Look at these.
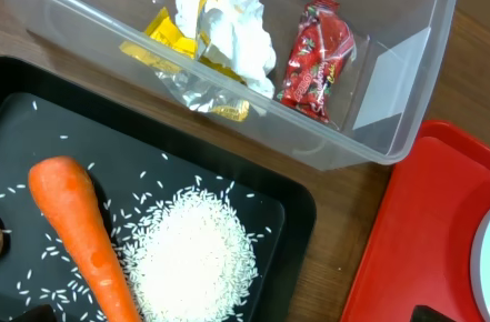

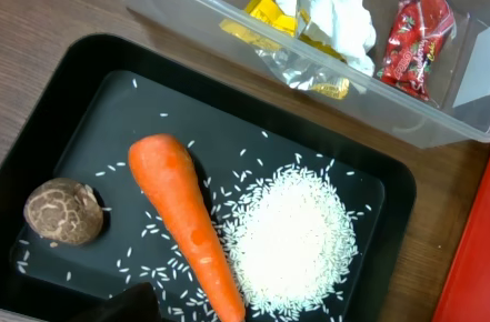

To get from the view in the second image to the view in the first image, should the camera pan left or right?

right

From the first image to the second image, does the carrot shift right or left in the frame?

right

